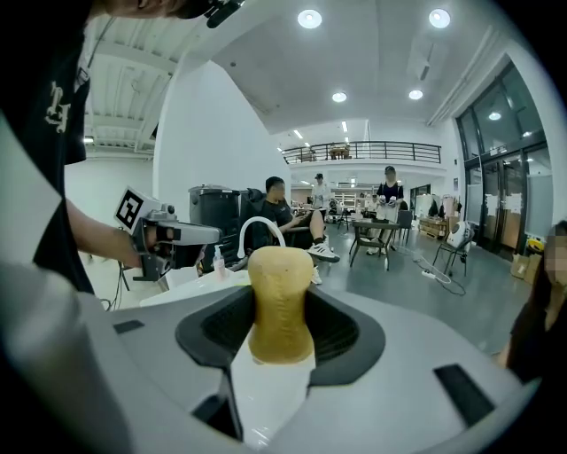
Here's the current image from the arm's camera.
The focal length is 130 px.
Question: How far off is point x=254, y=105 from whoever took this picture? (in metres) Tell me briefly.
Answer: It's about 5.17 metres away.

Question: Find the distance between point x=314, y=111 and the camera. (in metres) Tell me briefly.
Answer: 5.00 metres from the camera.

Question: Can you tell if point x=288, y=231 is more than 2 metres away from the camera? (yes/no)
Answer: No.

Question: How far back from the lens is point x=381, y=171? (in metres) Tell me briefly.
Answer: Around 4.60 metres.

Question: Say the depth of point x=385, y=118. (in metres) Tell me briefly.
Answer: Approximately 4.04 metres.

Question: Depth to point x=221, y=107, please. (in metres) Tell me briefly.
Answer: It's roughly 1.62 metres from the lens.

